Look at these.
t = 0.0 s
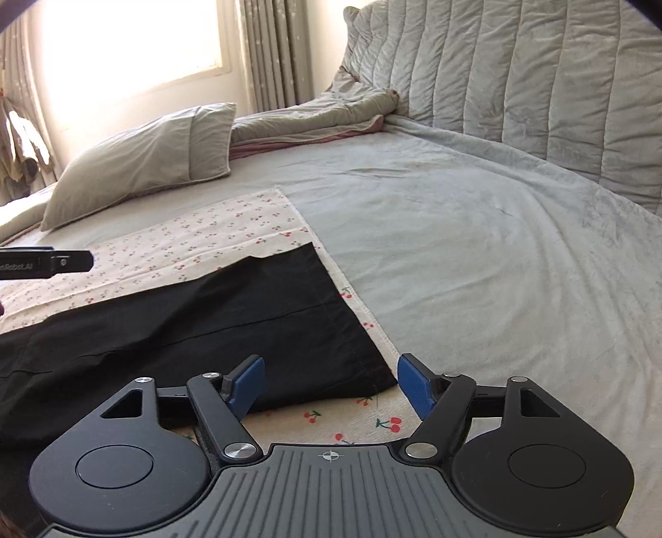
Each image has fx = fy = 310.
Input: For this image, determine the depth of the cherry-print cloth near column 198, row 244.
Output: Roughly 43.2 cm.
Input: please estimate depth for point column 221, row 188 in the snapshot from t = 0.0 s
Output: Depth: 64.5 cm.
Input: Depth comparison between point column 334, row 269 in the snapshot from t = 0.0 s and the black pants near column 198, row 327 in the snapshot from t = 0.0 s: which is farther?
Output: That's point column 334, row 269 in the snapshot from t = 0.0 s.
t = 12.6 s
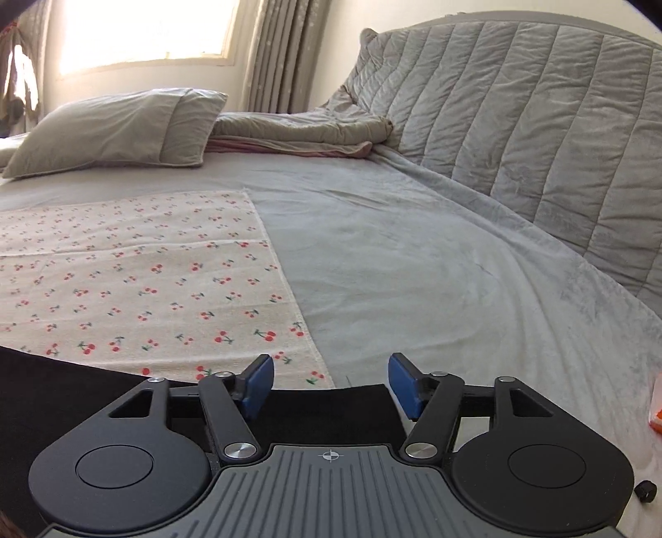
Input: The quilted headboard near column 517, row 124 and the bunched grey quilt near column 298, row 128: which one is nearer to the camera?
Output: The quilted headboard is nearer.
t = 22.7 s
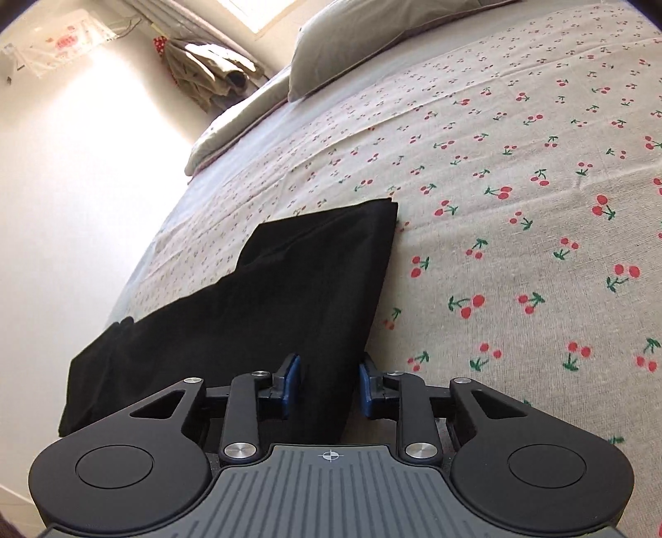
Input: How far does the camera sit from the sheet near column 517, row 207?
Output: Around 14.4 cm.
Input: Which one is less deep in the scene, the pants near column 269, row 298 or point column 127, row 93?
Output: It looks like the pants near column 269, row 298 is nearer.
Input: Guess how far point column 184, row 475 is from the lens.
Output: I'd say 4.5 cm.
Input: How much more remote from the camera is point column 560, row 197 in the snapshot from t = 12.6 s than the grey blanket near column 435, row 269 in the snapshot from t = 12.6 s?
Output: Around 7.1 cm, I think.
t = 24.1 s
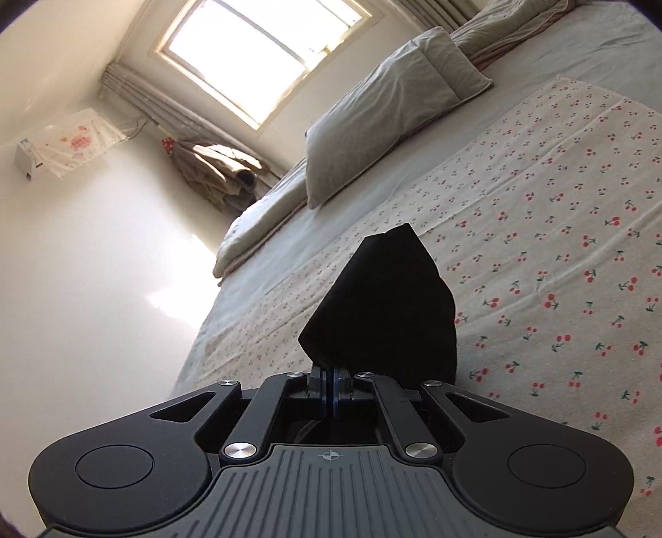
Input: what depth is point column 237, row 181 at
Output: Looks like 230.5 cm.
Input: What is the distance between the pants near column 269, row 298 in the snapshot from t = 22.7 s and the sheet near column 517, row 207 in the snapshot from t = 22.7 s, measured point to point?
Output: Around 15.8 cm, point to point.
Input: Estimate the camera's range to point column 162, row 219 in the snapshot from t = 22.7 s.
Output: 168.4 cm from the camera.
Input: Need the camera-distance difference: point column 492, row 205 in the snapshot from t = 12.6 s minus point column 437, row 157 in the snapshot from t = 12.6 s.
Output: Roughly -17.1 cm.
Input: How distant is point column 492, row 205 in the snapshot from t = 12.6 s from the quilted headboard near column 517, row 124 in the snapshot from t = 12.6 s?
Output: Around 21.4 cm, point to point.
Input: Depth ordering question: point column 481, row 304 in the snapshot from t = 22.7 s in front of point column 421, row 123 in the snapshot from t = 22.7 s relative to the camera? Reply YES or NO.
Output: YES.
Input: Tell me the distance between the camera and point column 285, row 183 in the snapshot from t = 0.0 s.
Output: Around 60.7 cm.
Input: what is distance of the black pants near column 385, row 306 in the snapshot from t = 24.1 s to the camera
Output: 15.6 cm, roughly.
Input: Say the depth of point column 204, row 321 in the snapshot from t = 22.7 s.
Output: It's roughly 22.7 cm from the lens.
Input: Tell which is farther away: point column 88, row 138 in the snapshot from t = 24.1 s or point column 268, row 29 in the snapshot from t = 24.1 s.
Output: Point column 268, row 29 in the snapshot from t = 24.1 s is deeper.
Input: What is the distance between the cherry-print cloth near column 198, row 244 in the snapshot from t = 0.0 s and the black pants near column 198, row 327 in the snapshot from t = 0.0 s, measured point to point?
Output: My estimate is 18.9 cm.
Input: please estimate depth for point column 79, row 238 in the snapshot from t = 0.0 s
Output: Roughly 55.0 cm.
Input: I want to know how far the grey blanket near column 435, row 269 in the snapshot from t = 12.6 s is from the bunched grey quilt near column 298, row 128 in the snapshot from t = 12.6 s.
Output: Straight line: 73.4 cm.
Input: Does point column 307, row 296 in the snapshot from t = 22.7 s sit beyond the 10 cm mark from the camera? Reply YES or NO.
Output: YES.
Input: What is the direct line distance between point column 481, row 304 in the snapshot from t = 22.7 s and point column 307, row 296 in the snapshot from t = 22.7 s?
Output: Looks like 9.4 cm.
